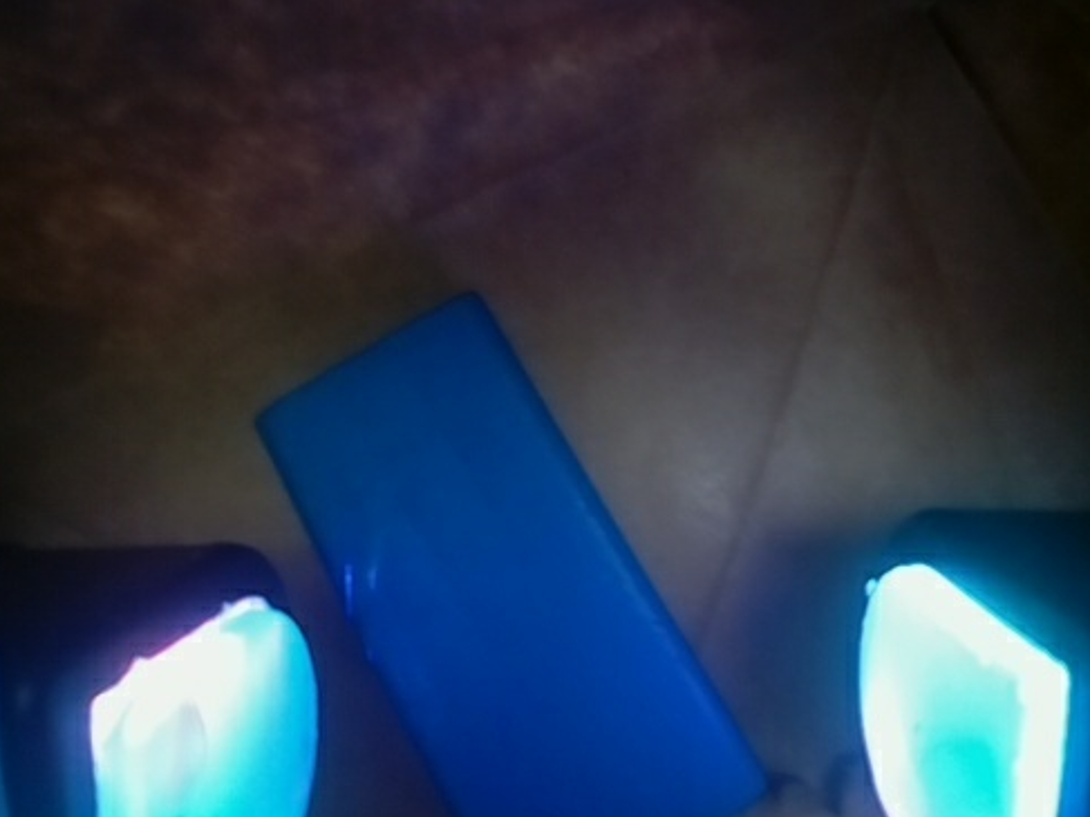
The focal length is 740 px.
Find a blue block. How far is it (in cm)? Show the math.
Pixel: (574, 733)
Edge pixels: (385, 680), (622, 539)
Apparent size = sqrt((622 - 385)^2 + (680 - 539)^2) = 276 px
Real size: about 2.9 cm
Depth = focal length * real size / apparent size = 740 * 2.9 / 276 = 7.8 cm
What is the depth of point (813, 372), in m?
0.09
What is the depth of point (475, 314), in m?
0.09
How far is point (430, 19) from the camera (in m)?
0.08
